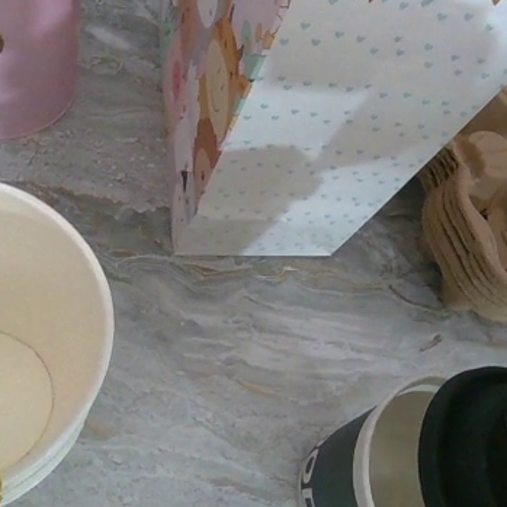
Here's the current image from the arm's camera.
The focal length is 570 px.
[request] For someone facing the lens head-on, which arm, right or left, would have to reach across their body to touch the black lid?
[reply] right
[request] Using clock directions with 12 straight ahead, is the black lid nearer 9 o'clock or 3 o'clock for someone in front of the camera facing it?
[reply] 9 o'clock
